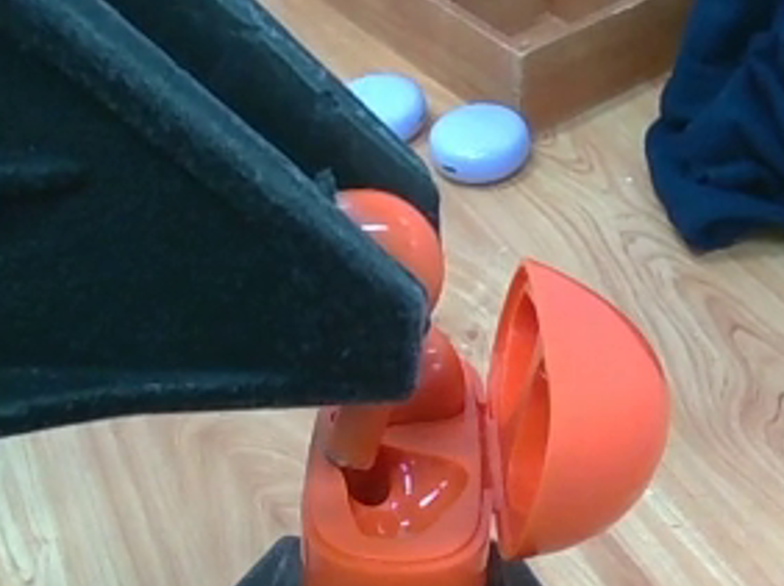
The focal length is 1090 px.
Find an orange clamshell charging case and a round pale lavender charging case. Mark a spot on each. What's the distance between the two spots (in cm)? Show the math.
Orange clamshell charging case: pixel (537, 459), depth ≈ 11.5 cm
Round pale lavender charging case: pixel (482, 143), depth ≈ 51.8 cm
Difference across the image ≈ 14.0 cm
Depth difference = 51.8 - 11.5 = 40.3 cm
Straight-line distance = √(difference across the image² + depth difference²) = √(14.0² + 40.3²) = 42.7 cm
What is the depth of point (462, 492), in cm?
11.7
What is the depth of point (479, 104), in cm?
53.7
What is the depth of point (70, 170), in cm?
8.6
